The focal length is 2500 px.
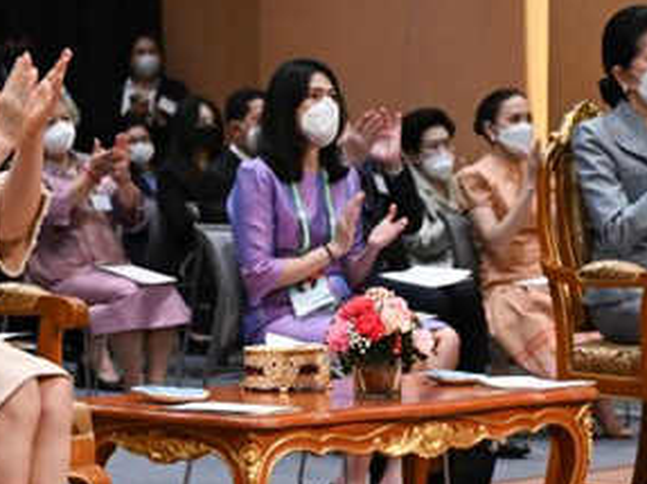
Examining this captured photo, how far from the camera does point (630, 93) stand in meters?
5.95

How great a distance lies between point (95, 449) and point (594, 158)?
1781 millimetres

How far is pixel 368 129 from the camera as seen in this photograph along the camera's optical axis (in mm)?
6211

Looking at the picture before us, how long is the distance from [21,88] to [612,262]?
2.02 m

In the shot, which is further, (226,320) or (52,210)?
(52,210)

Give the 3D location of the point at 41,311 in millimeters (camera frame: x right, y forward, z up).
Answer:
(-521, 4601, -129)

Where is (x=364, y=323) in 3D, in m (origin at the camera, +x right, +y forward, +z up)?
(0.08, 5.12, -0.17)

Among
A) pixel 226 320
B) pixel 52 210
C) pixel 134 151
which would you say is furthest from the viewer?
pixel 134 151

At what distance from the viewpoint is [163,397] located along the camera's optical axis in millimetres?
4928

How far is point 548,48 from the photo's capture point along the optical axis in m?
10.6

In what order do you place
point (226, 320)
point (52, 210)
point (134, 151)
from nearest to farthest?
point (226, 320)
point (52, 210)
point (134, 151)

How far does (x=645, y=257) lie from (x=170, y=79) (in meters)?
6.36

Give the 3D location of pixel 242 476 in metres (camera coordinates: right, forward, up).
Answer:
(-0.15, 4.63, -0.43)

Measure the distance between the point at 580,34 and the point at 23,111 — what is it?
20.6 feet

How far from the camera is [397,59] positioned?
1127 cm

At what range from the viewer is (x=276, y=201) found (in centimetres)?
588

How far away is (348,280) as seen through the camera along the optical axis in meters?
6.09

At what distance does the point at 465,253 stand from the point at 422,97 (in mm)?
3437

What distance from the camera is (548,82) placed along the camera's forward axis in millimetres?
10389

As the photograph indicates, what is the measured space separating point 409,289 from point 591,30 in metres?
3.22

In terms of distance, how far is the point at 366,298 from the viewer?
5205mm
